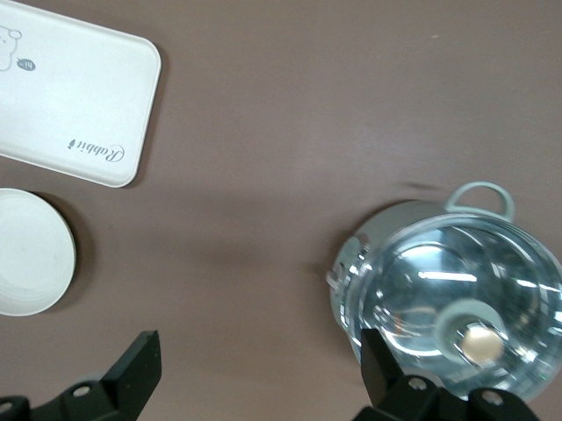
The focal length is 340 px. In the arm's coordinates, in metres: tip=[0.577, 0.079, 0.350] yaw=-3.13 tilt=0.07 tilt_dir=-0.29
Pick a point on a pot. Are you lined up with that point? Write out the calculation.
Pot: at (471, 263)
Going straight down, the gripper lands at: (290, 230)
Offset right in the image ~ 0.224 m
Offset up in the image ~ -0.031 m
Image right, in the arm's axes = (cos(yaw), sin(yaw)) = (cos(-3.13), sin(-3.13)) = (-1.000, -0.012)
Image up, in the arm's axes = (-sin(yaw), cos(yaw)) = (0.012, -1.000)
Move = offset right * image right + offset up * image up = 0.224 * (-1.000, -0.012) + (-0.031) * (0.012, -1.000) = (-0.224, 0.028) m
Goal = tip + move = (0.577, 0.079) + (-0.224, 0.028) = (0.353, 0.107) m
Length of the move = sqrt((-0.224)**2 + 0.028**2) = 0.226 m
Lined up (within 0.02 m)? 0.226 >= 0.02, so no
